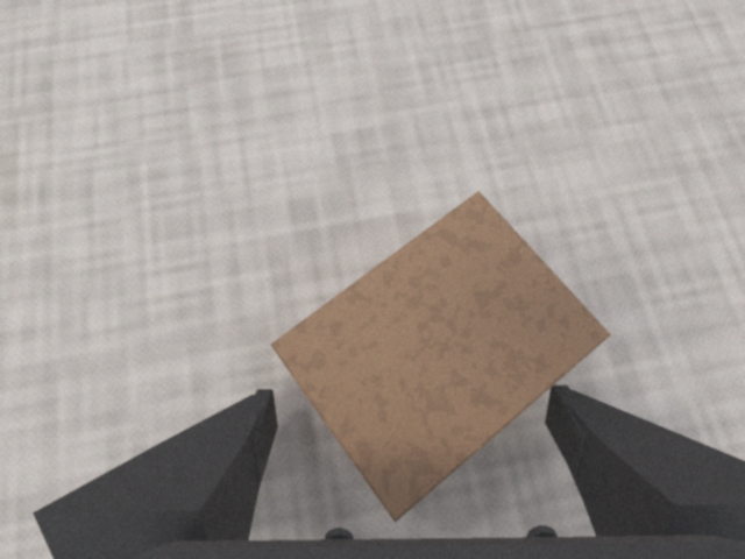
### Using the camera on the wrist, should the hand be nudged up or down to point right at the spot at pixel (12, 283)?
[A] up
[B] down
[A] up

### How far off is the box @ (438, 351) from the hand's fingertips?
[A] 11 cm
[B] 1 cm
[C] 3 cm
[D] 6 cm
[C] 3 cm

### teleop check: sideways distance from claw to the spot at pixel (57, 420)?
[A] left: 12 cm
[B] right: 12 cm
[A] left: 12 cm

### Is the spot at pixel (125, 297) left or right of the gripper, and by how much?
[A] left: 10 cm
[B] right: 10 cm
[A] left: 10 cm

